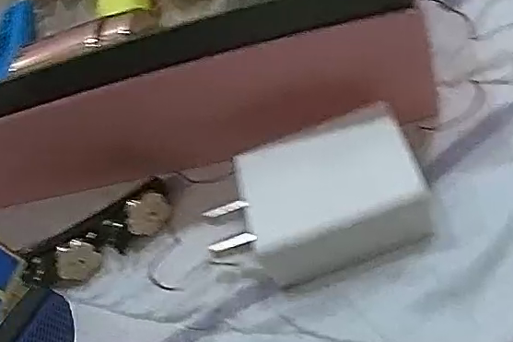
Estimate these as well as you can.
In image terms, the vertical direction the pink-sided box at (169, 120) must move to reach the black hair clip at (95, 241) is down.
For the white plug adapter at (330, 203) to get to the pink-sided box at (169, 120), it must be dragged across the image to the left.
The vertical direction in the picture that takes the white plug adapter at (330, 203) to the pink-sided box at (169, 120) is up.
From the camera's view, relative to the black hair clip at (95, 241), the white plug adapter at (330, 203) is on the right.
